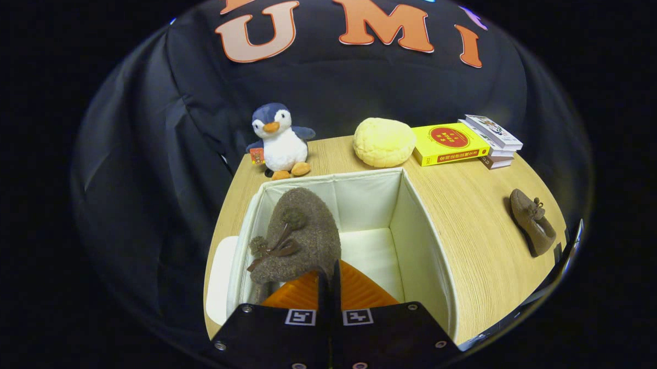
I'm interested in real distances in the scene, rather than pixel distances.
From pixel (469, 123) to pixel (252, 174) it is 839 mm.
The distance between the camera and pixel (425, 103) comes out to 571 mm.
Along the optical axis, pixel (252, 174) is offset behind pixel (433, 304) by 402 mm.
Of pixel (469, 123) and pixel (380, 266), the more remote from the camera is pixel (469, 123).
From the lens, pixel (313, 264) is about 120 mm away.
